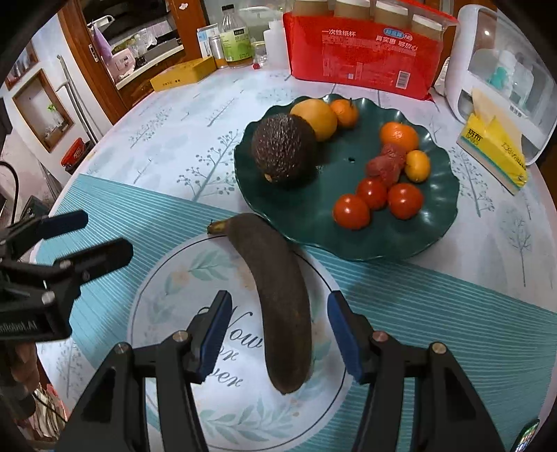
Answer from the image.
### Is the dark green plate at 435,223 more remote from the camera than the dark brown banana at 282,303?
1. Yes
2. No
1.

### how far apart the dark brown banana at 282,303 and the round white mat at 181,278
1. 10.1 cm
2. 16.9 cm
1.

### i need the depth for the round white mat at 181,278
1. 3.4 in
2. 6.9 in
2.

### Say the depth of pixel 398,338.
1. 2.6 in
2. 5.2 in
2.

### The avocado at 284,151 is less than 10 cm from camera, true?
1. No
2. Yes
1.

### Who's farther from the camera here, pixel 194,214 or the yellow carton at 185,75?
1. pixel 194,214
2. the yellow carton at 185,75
2.

